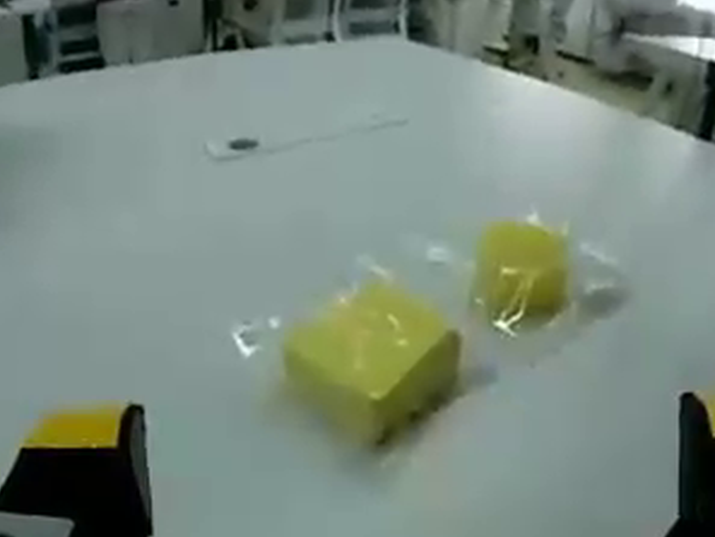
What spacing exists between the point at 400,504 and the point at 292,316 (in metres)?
0.165

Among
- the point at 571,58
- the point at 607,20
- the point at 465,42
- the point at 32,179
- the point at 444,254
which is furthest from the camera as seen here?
the point at 571,58

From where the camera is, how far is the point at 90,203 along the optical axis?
0.486 metres

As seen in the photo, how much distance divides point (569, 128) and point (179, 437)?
27.74 inches

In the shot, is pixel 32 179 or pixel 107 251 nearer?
pixel 107 251

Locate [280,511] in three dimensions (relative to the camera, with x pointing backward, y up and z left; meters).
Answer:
(-0.240, -0.127, 0.042)

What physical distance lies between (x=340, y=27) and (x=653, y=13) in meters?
3.365

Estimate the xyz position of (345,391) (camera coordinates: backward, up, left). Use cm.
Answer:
(-26.5, -6.5, 0.7)

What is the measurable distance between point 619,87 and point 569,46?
81.3 centimetres

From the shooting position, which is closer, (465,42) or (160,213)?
(160,213)

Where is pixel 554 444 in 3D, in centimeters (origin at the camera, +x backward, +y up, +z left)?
(-27.4, -10.8, -11.2)

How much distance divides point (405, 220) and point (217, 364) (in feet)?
0.784

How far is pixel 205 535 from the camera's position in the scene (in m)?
0.224

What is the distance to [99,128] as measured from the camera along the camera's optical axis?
65.6cm

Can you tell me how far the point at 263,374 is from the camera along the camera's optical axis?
0.320 metres

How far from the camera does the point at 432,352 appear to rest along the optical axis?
287mm

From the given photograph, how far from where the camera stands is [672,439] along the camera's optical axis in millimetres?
265

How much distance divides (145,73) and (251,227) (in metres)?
0.655

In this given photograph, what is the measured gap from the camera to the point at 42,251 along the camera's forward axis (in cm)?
40.6

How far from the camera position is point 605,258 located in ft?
1.421

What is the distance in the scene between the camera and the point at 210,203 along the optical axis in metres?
0.497

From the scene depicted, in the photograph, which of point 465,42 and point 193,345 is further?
point 465,42

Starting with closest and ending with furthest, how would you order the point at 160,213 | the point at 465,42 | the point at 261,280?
the point at 261,280
the point at 160,213
the point at 465,42
